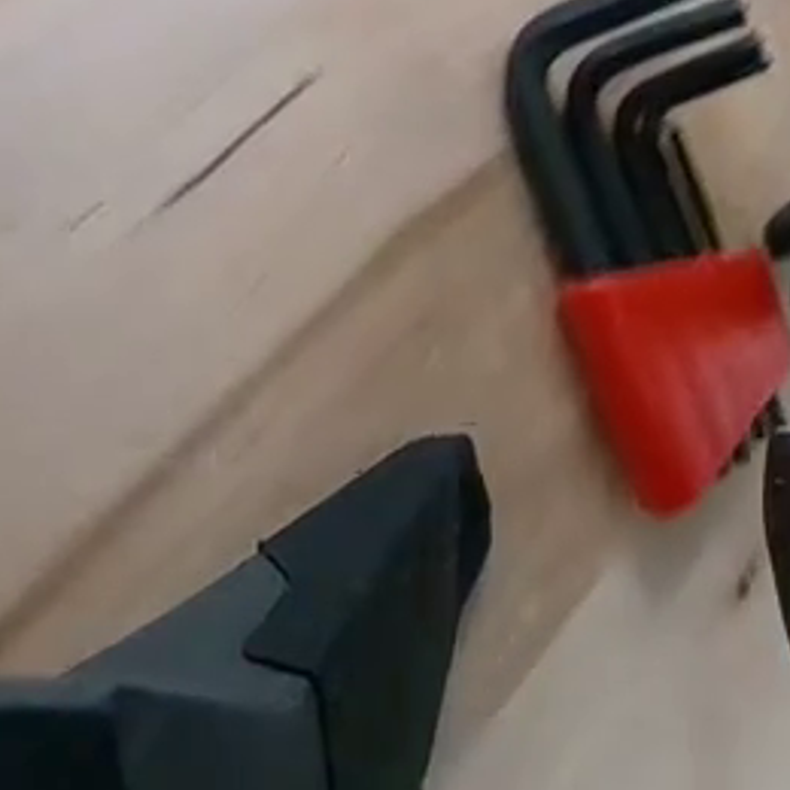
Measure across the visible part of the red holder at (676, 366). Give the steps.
Physical size ≈ 2.8 cm
Edges: (657, 266), (718, 479)
Apparent size = √((718 - 657)² + (479 - 266)²) = 222 px
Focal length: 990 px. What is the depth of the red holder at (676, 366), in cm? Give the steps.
Distance from the camera = focal length × physical size / apparent size = 990 × 2.8 / 222 = 12.5 cm
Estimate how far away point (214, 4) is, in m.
0.093
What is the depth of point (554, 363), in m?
0.117
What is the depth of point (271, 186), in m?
0.096
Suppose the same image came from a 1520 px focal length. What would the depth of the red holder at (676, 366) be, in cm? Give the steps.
Distance from the camera = focal length × physical size / apparent size = 1520 × 2.8 / 222 = 19.2 cm
